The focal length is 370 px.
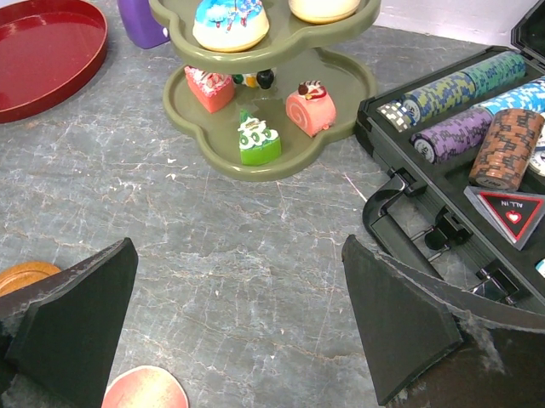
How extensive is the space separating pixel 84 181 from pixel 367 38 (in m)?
0.449

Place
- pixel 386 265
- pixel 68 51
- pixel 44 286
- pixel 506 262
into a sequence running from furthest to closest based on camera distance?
1. pixel 68 51
2. pixel 506 262
3. pixel 386 265
4. pixel 44 286

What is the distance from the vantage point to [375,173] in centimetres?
42.8

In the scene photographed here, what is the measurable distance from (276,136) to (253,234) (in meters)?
0.113

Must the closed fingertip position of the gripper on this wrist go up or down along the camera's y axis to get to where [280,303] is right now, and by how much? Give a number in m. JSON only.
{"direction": "down", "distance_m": 0.078}

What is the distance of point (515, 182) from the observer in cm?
33.5

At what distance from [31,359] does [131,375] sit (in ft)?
0.936

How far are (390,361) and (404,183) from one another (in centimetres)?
28.8

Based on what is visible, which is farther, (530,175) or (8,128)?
(8,128)

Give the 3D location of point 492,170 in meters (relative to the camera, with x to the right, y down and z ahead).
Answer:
(0.192, -0.029, 0.338)

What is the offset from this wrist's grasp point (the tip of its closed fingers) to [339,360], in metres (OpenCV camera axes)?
(0.071, 0.119, 0.174)

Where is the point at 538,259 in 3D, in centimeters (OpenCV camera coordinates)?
(21.6, 4.6, 31.6)

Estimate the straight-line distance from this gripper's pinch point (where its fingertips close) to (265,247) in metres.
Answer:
0.236

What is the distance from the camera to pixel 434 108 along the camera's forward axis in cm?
39.9

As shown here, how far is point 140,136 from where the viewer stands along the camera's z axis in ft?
1.558

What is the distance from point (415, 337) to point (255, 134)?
1.123 feet

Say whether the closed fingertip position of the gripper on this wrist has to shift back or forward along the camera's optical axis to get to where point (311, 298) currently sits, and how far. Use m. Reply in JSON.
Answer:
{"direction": "forward", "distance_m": 0.204}

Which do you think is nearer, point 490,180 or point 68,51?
point 490,180

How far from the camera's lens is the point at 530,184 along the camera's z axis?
1.174 ft

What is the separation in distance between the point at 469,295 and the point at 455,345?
0.92 inches

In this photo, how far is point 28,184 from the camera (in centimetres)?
44.0

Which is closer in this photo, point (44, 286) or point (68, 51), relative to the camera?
point (44, 286)

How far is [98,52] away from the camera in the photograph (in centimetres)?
53.7

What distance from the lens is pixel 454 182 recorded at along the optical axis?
36.6 cm

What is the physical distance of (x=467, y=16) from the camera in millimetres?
544

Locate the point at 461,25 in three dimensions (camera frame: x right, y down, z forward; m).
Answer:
(0.272, -0.259, 0.556)

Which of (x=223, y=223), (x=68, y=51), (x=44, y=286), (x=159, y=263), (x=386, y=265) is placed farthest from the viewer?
(x=68, y=51)
